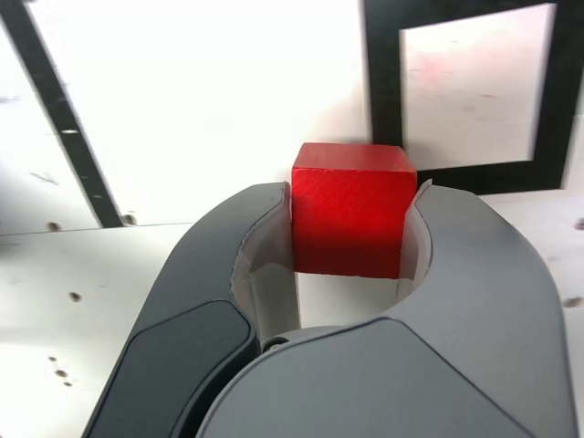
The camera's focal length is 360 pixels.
> Find the distance between point (75, 120) and the camera. Measure in centimetres.
21.3 centimeters
> Estimate depth: point (54, 70). Measure in centimetres.
20.0 centimeters
> Is point (65, 211) less than 30 centimeters from the camera?
yes
> What's the camera depth reading for point (99, 102)? Measure in centimetres.
20.5 centimeters
> I'd like the distance from the camera to point (82, 82). Measure in centimetres.
20.0 centimeters
> Report the depth value at point (464, 119). Measure in centimetres.
17.7 centimeters
